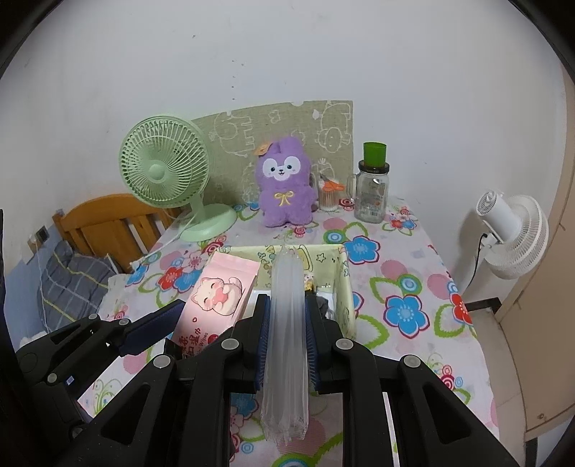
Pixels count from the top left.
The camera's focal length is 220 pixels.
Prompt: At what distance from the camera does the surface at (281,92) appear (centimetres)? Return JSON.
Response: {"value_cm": 46.0}

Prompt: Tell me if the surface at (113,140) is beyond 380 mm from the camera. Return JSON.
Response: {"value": true}

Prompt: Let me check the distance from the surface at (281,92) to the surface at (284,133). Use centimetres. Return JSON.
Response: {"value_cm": 11.2}

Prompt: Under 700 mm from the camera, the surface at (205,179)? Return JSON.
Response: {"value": true}

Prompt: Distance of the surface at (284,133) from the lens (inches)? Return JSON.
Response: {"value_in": 20.8}

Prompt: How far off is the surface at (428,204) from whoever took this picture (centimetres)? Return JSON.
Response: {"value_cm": 59.7}

